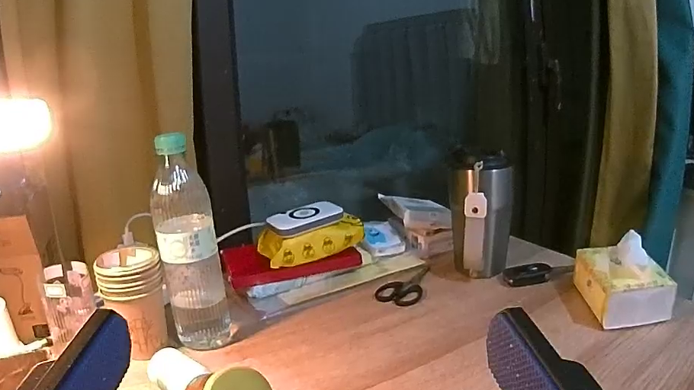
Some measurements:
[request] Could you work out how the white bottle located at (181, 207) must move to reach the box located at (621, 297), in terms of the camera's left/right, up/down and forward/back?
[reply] right: 0.449m, then down: 0.094m, then back: 0.058m
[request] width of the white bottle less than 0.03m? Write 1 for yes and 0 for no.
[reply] 0
